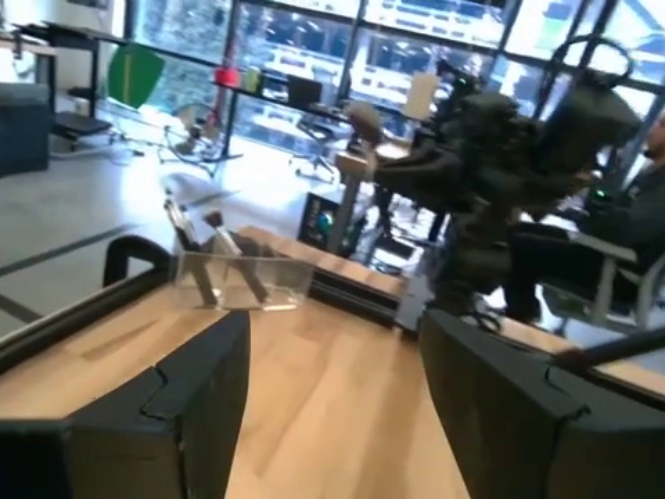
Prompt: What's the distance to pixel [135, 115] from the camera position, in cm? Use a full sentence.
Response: The estimated depth of pixel [135, 115] from the camera is 447.7 centimeters.

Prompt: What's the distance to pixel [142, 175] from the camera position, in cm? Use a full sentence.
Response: The estimated depth of pixel [142, 175] from the camera is 358.3 centimeters.

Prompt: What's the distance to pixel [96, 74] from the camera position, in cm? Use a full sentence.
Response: The estimated depth of pixel [96, 74] from the camera is 376.7 centimeters.

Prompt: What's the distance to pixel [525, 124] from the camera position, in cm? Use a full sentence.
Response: The estimated depth of pixel [525, 124] from the camera is 44.6 centimeters.

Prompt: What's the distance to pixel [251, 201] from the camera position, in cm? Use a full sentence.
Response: The estimated depth of pixel [251, 201] from the camera is 367.2 centimeters.

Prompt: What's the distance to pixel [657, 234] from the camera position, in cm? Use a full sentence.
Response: The estimated depth of pixel [657, 234] from the camera is 182.6 centimeters.

